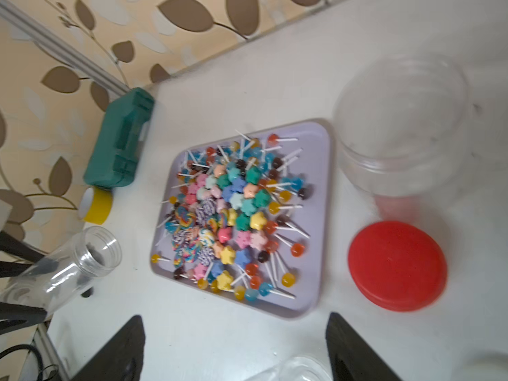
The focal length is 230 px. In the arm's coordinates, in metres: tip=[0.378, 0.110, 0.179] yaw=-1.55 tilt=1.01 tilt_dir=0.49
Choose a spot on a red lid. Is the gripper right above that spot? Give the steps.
Red lid: at (397, 260)
Spot straight below the gripper: (333, 314)
Gap right in the image ≈ 0.060 m
Gap up in the image ≈ 0.038 m
Image right, in the arm's axes = (cos(yaw), sin(yaw)) = (cos(-1.55), sin(-1.55)) = (0.021, -1.000)
Image up, in the arm's axes = (-sin(yaw), cos(yaw)) = (1.000, 0.021)
Move = gap right × image right + gap up × image up = 0.060 × (0.021, -1.000) + 0.038 × (1.000, 0.021) = (0.039, -0.059) m
Target = tip + move = (0.378, 0.110) + (0.039, -0.059) = (0.417, 0.051) m
Length of the move = √(0.039² + (-0.059)²) = 0.071 m
Lined up (within 0.02 m)? 0.071 ≥ 0.02, so no
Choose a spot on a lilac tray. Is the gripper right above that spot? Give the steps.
Lilac tray: at (311, 166)
Spot straight below the gripper: (333, 314)
Gap right in the image ≈ 0.000 m
Gap up in the image ≈ 0.148 m
Image right, in the arm's axes = (cos(yaw), sin(yaw)) = (cos(-1.55), sin(-1.55)) = (0.021, -1.000)
Image up, in the arm's axes = (-sin(yaw), cos(yaw)) = (1.000, 0.021)
Move = gap right × image right + gap up × image up = 0.000 × (0.021, -1.000) + 0.148 × (1.000, 0.021) = (0.148, 0.003) m
Target = tip + move = (0.378, 0.110) + (0.148, 0.003) = (0.526, 0.113) m
Length of the move = √(0.148² + 0.003²) = 0.148 m
Lined up (within 0.02 m)? 0.148 ≥ 0.02, so no
